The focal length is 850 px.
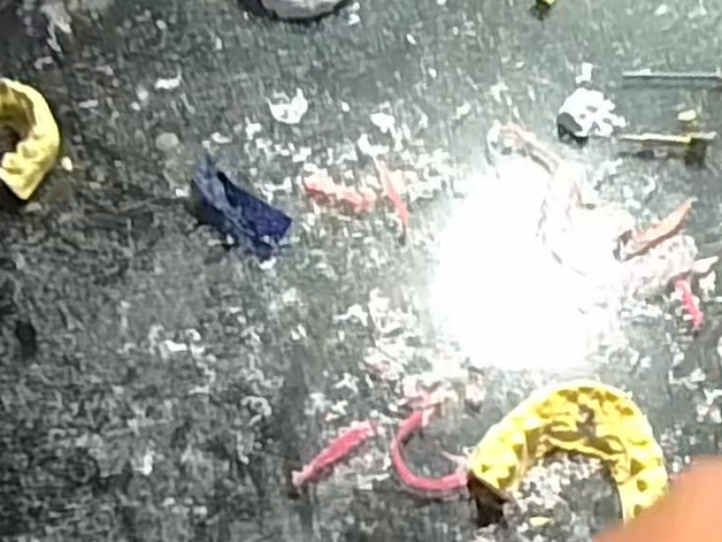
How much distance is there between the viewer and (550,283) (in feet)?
1.000

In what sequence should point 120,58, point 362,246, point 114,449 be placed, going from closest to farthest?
point 114,449 → point 362,246 → point 120,58

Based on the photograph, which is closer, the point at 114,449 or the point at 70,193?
the point at 114,449

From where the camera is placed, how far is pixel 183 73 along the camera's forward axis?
362 mm

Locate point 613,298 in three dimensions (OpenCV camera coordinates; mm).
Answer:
(92, 10, 302)

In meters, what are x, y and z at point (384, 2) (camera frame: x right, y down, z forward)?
(0.012, -0.114, 0.373)

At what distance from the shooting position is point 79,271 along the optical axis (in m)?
0.321

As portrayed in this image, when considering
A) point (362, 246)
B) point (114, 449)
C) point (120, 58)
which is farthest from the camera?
point (120, 58)

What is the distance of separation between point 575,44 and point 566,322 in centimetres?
12.8

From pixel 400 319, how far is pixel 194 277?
7.7 cm

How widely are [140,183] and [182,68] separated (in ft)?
0.189

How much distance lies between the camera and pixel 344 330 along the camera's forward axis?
300 millimetres

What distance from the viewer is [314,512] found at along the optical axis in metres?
0.271

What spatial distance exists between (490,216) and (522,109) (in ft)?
0.169

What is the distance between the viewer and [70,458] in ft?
0.938

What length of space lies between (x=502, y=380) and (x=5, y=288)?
0.597 ft

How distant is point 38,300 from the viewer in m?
0.316

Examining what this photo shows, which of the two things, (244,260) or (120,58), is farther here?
(120,58)

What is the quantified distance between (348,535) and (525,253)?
119 millimetres

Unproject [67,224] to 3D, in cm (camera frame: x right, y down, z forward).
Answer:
(-10.8, -1.7, 33.0)

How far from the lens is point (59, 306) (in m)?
0.314

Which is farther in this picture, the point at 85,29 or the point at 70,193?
the point at 85,29

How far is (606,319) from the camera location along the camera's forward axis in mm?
297
